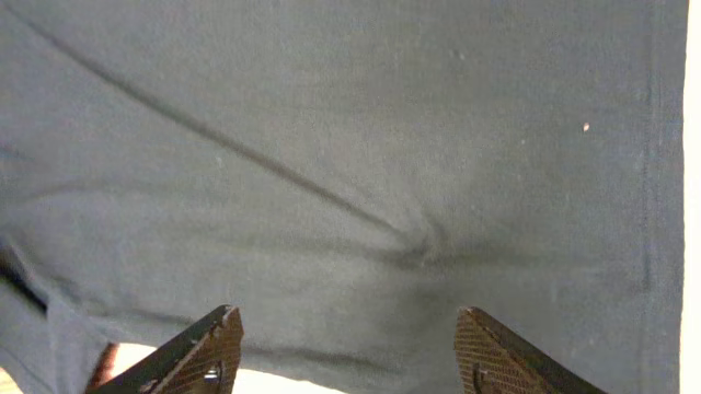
Judge whether the spot at [128, 199] lies more than 16 in away from the camera.
No.
Tell me how far it is between the spot at [317, 54] and the spot at [515, 83]. Measure in inches.
5.3
Guess how far the spot at [515, 83] is from the lens. Measure in inches.
8.8
Please tell me the depth of the spot at [167, 312] as seen from the camera. Measure in inches.
11.3
